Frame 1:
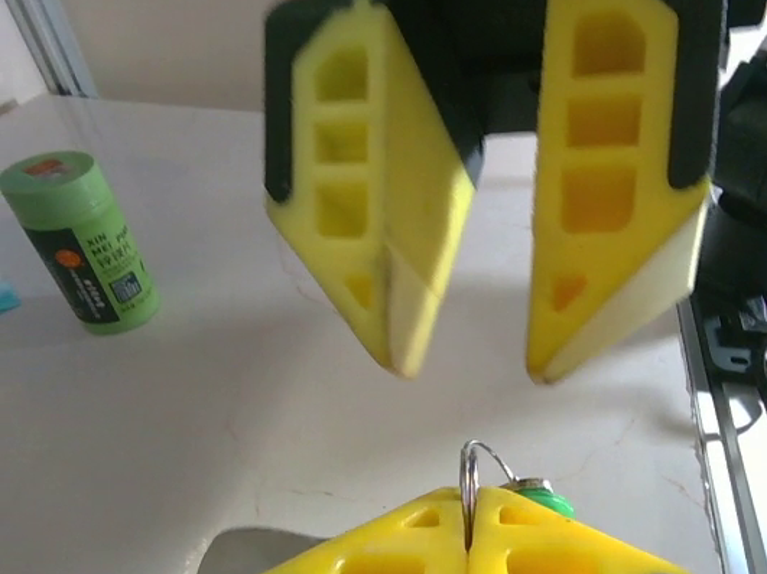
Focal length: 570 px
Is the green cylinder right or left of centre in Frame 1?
left
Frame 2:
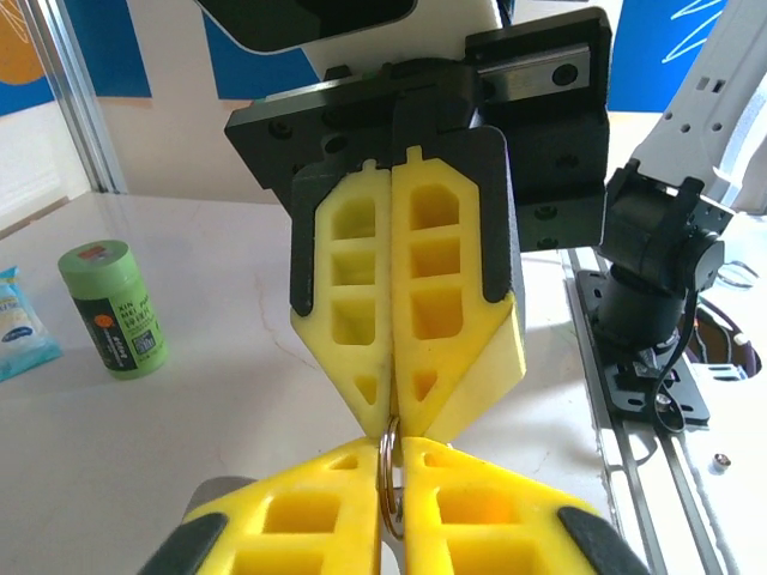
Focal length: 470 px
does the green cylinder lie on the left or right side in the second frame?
left
